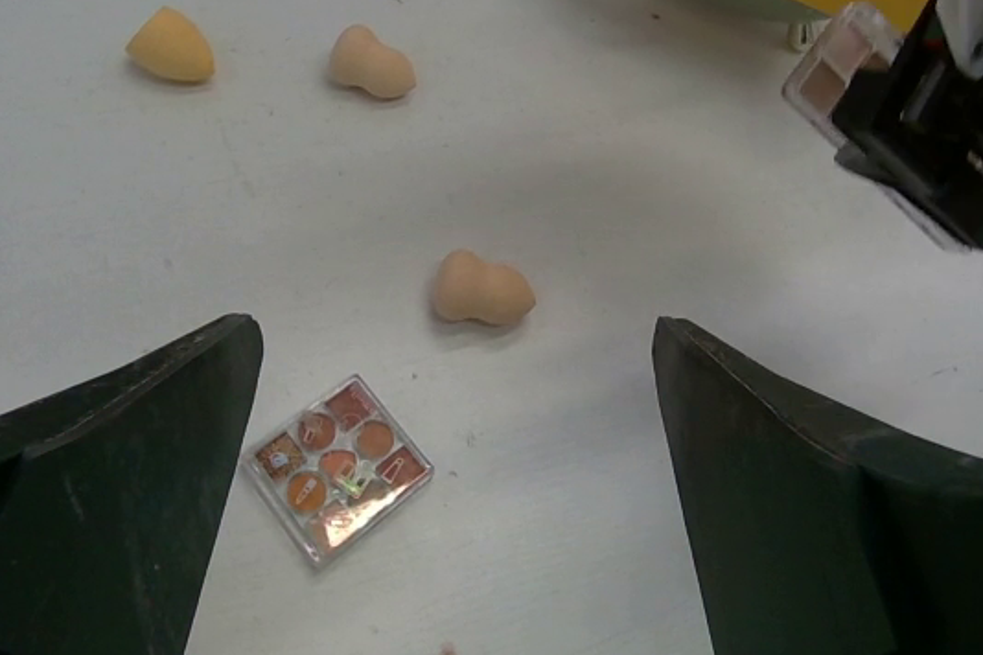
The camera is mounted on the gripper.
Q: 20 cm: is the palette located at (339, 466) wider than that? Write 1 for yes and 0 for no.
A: 0
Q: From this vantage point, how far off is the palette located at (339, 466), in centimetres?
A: 35.5
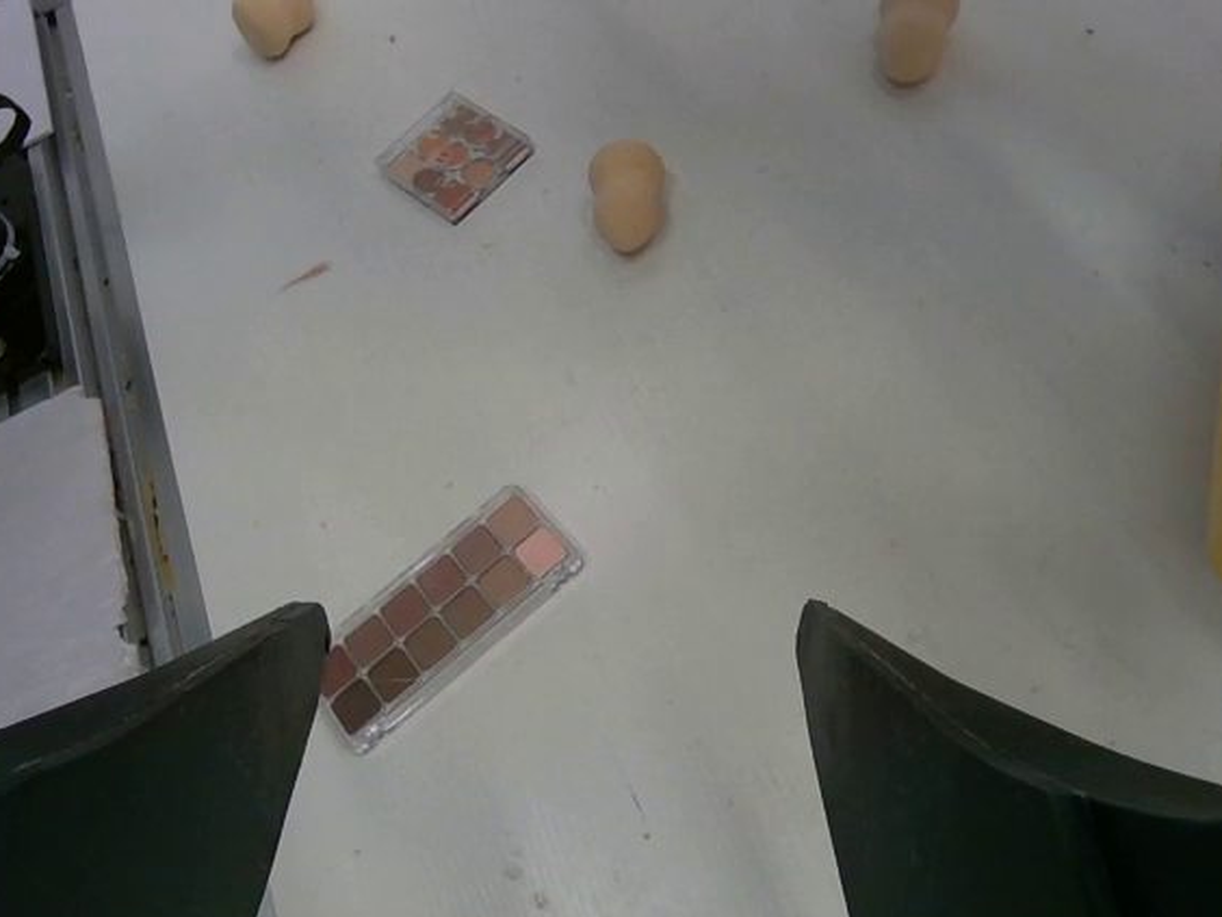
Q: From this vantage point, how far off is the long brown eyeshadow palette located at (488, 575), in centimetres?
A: 38.4
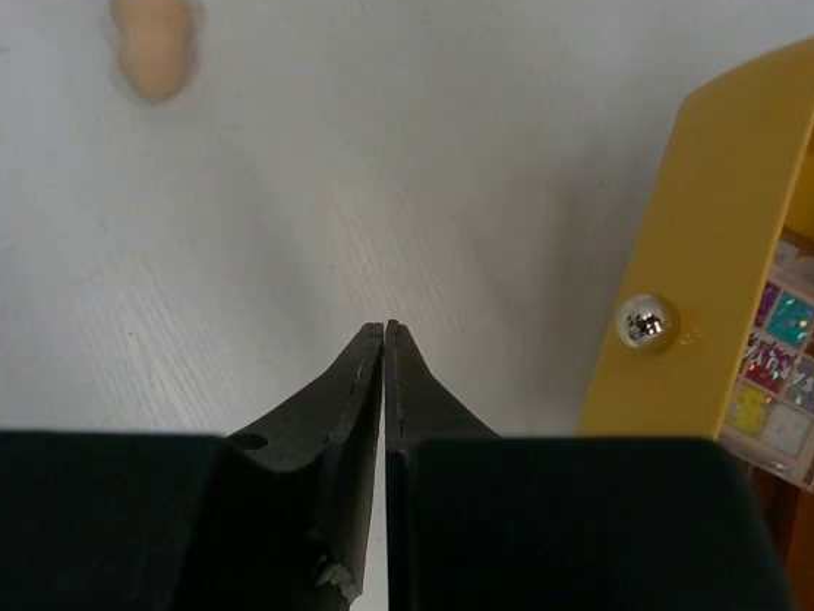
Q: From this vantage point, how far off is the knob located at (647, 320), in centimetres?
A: 21.0
